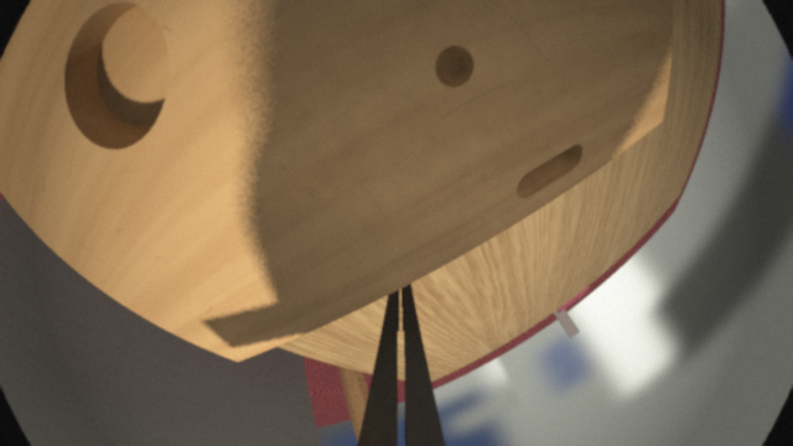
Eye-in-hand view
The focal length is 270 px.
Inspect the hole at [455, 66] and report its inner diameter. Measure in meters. 0.007
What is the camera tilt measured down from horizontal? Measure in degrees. 45
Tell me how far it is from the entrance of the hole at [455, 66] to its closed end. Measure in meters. 0.005
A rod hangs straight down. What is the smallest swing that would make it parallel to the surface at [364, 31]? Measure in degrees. 90
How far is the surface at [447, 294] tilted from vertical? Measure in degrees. 90
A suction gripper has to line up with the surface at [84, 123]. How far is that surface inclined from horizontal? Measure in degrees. 89
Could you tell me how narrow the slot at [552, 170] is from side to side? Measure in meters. 0.009
